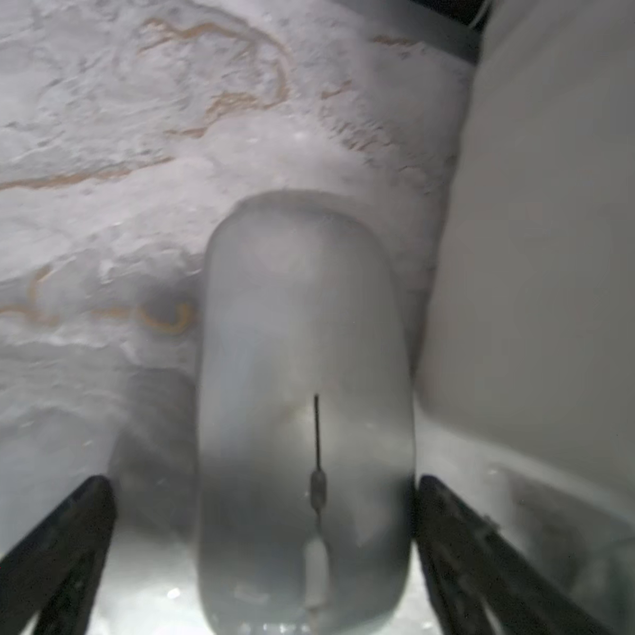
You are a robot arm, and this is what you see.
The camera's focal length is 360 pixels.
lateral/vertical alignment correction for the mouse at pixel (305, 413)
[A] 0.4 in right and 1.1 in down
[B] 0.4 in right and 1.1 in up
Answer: B
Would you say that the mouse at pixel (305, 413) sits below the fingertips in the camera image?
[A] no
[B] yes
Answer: A
